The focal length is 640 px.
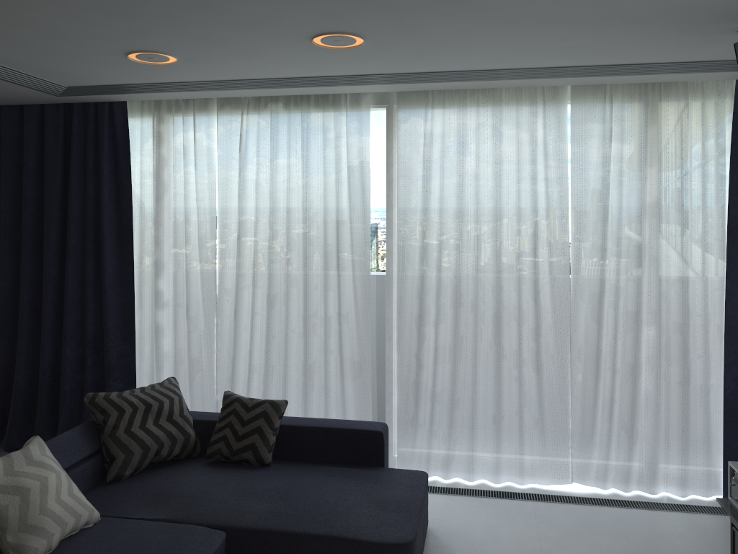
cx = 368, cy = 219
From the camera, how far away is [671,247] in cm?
397

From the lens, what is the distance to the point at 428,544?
11.0 ft

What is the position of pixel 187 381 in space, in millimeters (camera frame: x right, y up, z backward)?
(-1298, -1153, -4560)

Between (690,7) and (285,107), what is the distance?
267 centimetres

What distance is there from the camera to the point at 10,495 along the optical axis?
2570 millimetres

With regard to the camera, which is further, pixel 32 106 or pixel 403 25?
pixel 32 106

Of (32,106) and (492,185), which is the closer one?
(492,185)

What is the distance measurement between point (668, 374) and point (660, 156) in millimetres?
1357

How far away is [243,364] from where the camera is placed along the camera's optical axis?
449cm

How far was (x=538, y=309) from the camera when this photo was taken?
403 centimetres

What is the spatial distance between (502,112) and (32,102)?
3.31 metres

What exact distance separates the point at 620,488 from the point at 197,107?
12.4 feet

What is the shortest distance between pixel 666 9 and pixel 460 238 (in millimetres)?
1928

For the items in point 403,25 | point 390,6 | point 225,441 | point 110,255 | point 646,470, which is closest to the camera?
point 390,6

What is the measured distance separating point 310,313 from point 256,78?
160cm

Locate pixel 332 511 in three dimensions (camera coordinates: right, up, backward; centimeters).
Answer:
(-17, -138, -302)

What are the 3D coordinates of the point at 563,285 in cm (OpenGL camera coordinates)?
(124, -41, -405)

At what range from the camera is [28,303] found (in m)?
4.66

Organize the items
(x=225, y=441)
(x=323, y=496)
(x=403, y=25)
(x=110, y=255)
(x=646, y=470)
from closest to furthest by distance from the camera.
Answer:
(x=403, y=25) → (x=323, y=496) → (x=225, y=441) → (x=646, y=470) → (x=110, y=255)

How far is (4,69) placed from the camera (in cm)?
358

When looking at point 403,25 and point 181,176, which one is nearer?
point 403,25

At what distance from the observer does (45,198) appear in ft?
15.2

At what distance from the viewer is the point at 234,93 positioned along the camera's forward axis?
4.25 m
